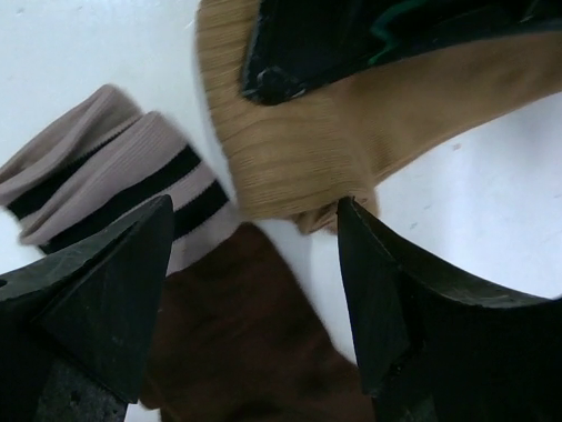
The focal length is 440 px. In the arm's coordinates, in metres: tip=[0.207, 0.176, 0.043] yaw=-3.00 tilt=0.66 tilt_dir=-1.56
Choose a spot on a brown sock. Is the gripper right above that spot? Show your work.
Brown sock: pixel (312, 150)
Going straight down, the gripper lands at: (252, 200)
Gap right in the picture: about 0.022 m
Gap up in the picture: about 0.017 m
Picture right, in the arm's axes = (cos(yaw), sin(yaw)) = (cos(-3.00), sin(-3.00)) = (-0.990, -0.141)
Picture up, in the arm's axes = (-sin(yaw), cos(yaw)) = (0.141, -0.990)
Move = gap right * picture right + gap up * picture up = 0.022 * (-0.990, -0.141) + 0.017 * (0.141, -0.990) = (-0.019, -0.020) m
New position = tip + move = (0.207, 0.176) + (-0.019, -0.020) = (0.188, 0.156) m
Distance to move = sqrt((-0.019)^2 + (-0.020)^2) = 0.028 m
Lined up (within 0.02 m)? 0.028 >= 0.02, so no
